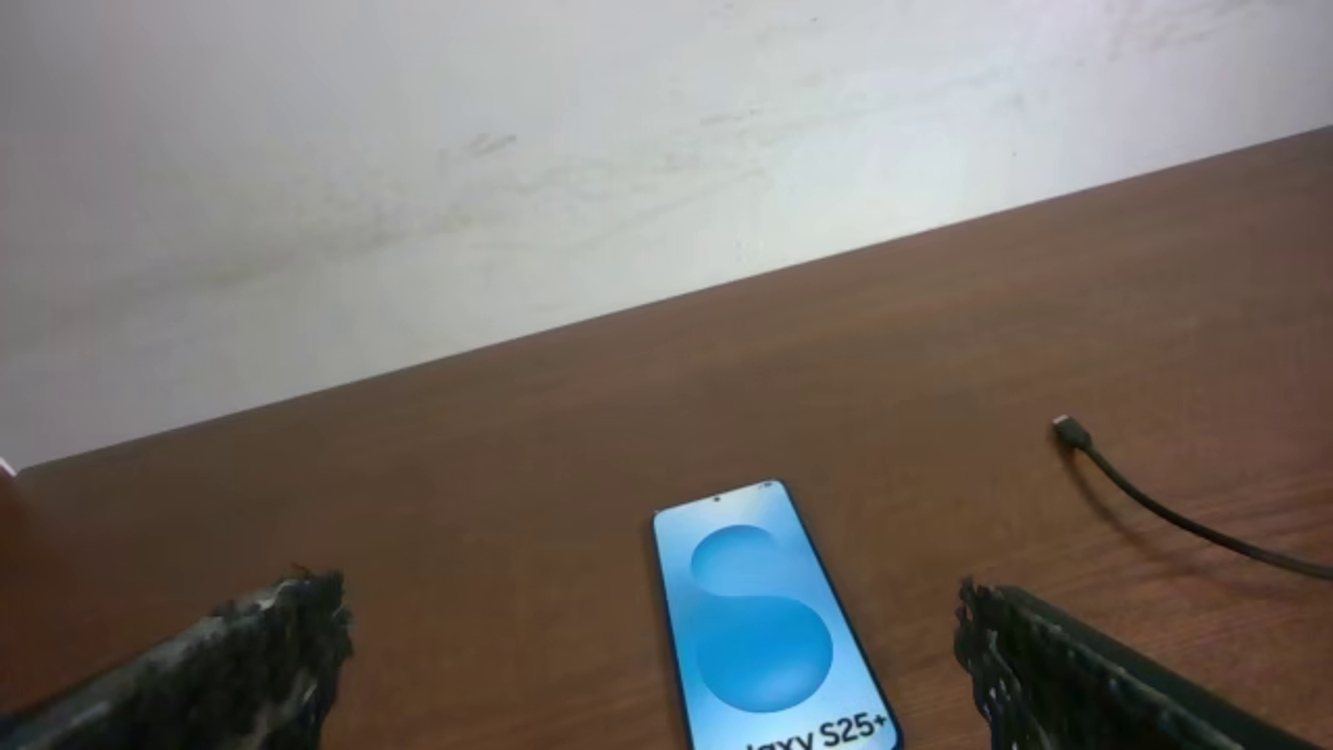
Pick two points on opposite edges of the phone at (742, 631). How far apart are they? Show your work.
Real size ≈ 7.4 cm
Opposite edges: (674, 645), (841, 612)
Size in the image = sqrt((841 - 674)^2 + (645 - 612)^2) = 170 px
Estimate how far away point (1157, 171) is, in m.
0.636
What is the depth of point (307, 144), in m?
0.532
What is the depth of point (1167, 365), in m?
0.389
